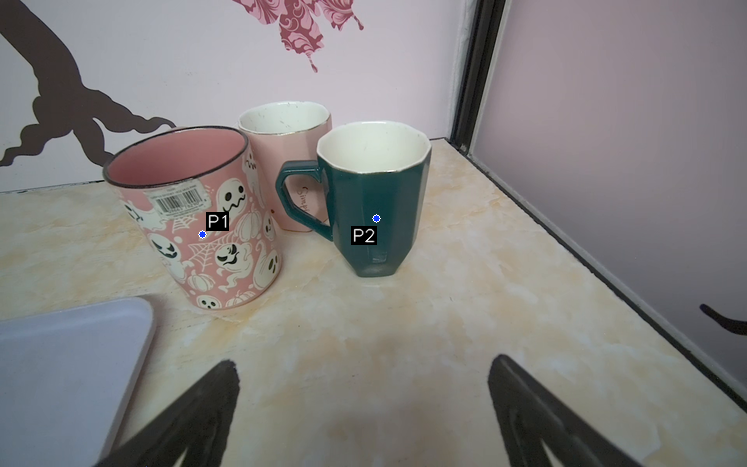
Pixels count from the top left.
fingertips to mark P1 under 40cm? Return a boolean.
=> true
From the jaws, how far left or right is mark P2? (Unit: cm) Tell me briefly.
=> It's 0.7cm right.
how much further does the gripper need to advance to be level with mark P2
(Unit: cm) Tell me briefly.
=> Close to 11.6cm.
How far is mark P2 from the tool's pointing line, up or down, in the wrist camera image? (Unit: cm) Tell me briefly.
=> Around 0.4cm up, I think.
